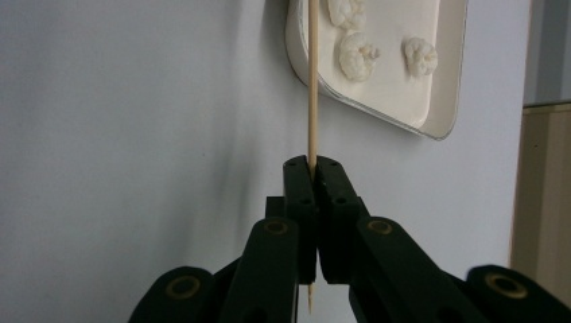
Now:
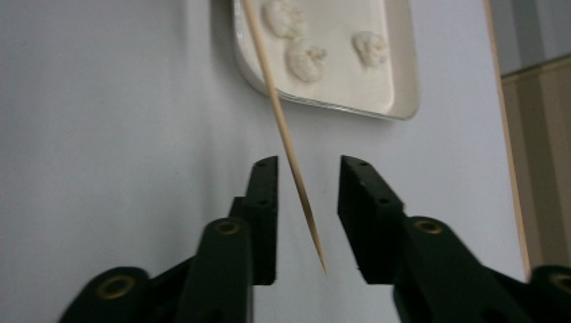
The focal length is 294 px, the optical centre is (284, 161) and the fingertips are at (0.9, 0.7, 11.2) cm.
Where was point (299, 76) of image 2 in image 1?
[346, 72]
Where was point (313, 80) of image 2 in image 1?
[358, 79]
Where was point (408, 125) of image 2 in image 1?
[436, 145]
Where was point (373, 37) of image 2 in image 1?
[425, 46]
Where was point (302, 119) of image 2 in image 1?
[338, 118]
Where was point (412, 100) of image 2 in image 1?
[445, 120]
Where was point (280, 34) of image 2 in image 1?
[336, 22]
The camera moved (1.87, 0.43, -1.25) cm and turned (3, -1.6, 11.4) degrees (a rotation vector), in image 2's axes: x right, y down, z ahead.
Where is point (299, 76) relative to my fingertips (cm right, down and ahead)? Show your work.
Match in image 1: (346, 72)
Lens distortion: small
Corrected for the turn = (346, 72) rotated by (-3, 1.6, -11.4) degrees = (336, 77)
Shift in x = 336 - 299 = 37 px
Pixels from centre = 336 - 284 = 52 px
Depth = (focal length · move right - pixels from centre · move ahead) / shift = (294 · 1.87 - 52 · (-1.25)) / 37 = (549.78 - (-65)) / 37 = 614.78 / 37 = 16.6 cm
Right of the camera = (x - centre x) · depth / focal length = (299 - 284) · 16.6 / 294 = 0.8 cm
Down from the camera = (y - centre y) · depth / focal length = (76 - 161) · 16.6 / 294 = -4.8 cm
From the fingertips = (right, down, depth) - fingertips = (0.8, -4.8, 16.6) - (0.9, 0.7, 11.2) = (-0.1, -5.5, 5.4) cm
Between the fingers? no
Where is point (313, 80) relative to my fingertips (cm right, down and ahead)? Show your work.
Match in image 1: (358, 79)
Lens distortion: small
Corrected for the turn = (358, 79) rotated by (-3, 1.6, -11.4) degrees = (350, 81)
Shift in x = 350 - 313 = 37 px
Pixels from centre = 350 - 284 = 66 px
Depth = (focal length · move right - pixels from centre · move ahead) / shift = (294 · 1.87 - 66 · (-1.25)) / 37 = (549.78 - (-82.5)) / 37 = 632.28 / 37 = 17.1 cm
Right of the camera = (x - centre x) · depth / focal length = (313 - 284) · 17.1 / 294 = 1.7 cm
Down from the camera = (y - centre y) · depth / focal length = (80 - 161) · 17.1 / 294 = -4.7 cm
From the fingertips = (right, down, depth) - fingertips = (1.7, -4.7, 17.1) - (0.9, 0.7, 11.2) = (0.8, -5.4, 5.9) cm
Between the fingers? no
